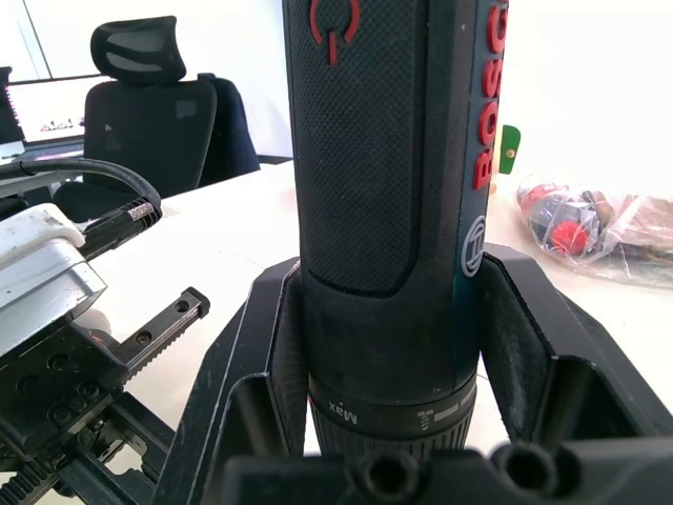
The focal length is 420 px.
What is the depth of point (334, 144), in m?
0.066
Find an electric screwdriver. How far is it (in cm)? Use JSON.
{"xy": [393, 79], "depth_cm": 5.9}
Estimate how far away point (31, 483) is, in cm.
12.9
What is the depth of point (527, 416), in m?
0.065
